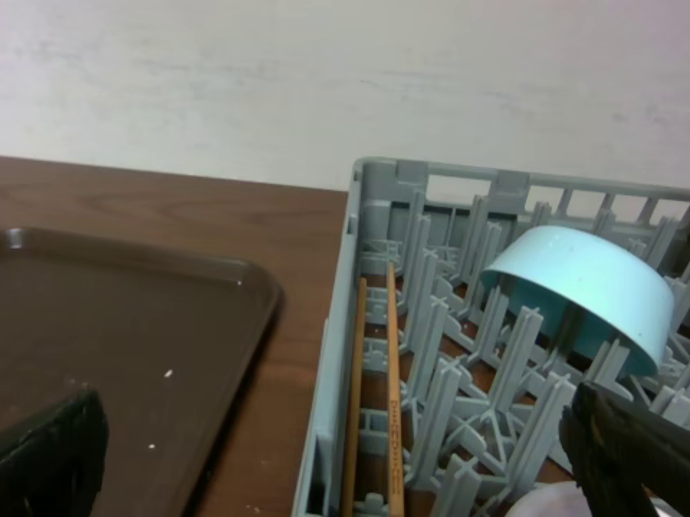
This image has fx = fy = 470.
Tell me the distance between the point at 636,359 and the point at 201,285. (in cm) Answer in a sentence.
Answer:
It's about 32.4 centimeters.
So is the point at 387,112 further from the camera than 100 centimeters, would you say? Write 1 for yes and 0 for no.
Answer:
0
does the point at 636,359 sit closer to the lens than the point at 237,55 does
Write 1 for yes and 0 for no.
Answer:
1
